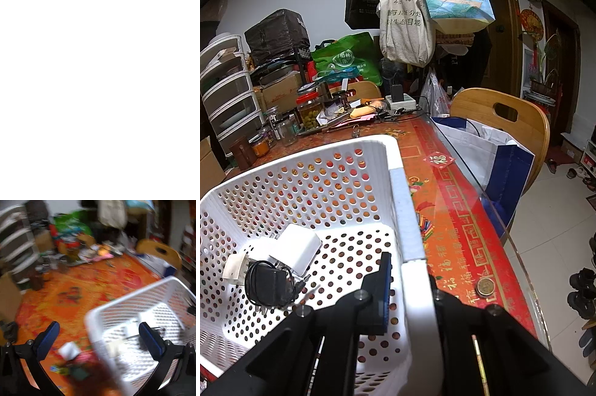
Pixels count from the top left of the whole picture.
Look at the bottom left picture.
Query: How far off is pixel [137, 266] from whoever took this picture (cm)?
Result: 48.7
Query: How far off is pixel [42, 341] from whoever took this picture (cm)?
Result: 6.9
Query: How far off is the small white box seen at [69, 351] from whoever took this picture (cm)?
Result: 21.2
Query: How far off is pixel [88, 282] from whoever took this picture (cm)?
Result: 44.7
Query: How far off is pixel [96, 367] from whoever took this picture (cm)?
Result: 20.9
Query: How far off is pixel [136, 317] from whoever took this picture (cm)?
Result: 27.0
